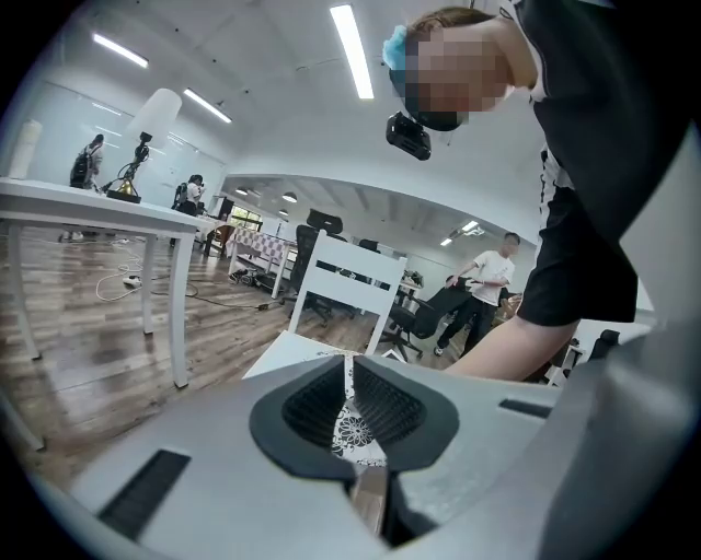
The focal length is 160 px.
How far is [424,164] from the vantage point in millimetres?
2410

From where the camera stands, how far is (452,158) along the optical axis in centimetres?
225.0

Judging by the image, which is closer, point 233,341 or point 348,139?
point 233,341

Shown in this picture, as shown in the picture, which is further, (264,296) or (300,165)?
(300,165)

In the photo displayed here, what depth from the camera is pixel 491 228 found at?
7.592ft

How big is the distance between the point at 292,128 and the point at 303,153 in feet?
3.158

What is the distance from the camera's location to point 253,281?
7.016 feet

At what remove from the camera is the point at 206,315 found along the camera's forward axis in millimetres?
1096

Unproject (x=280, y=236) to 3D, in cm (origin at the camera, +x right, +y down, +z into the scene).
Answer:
(-94.5, -57.0, 216.1)

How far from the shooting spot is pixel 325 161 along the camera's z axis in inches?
113.60

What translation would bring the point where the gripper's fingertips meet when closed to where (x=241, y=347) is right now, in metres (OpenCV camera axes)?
(-0.746, 0.428, 0.856)

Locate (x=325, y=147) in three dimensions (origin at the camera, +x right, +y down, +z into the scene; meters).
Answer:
(-0.476, -2.704, 2.860)

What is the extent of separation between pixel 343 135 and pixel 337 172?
0.900 meters

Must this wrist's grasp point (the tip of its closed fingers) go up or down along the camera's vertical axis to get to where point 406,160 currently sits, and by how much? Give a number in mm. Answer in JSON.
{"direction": "up", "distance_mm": 2157}

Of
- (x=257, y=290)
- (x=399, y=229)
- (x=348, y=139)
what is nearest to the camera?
(x=257, y=290)

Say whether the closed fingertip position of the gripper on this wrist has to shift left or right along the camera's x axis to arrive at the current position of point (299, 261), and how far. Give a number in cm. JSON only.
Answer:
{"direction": "left", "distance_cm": 51.8}

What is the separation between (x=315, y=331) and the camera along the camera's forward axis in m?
1.563

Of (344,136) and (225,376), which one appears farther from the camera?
(344,136)

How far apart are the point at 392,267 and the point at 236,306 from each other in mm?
1562

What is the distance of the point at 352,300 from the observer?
649mm

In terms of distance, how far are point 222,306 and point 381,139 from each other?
364.5 cm

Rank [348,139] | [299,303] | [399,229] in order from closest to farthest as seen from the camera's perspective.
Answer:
1. [299,303]
2. [348,139]
3. [399,229]

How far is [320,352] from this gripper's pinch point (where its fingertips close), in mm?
516

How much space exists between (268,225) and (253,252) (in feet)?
1.701

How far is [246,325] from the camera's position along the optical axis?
4.035 feet

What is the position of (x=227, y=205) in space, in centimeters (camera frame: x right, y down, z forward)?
(-243.0, -145.5, 269.6)

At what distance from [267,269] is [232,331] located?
2.207 meters
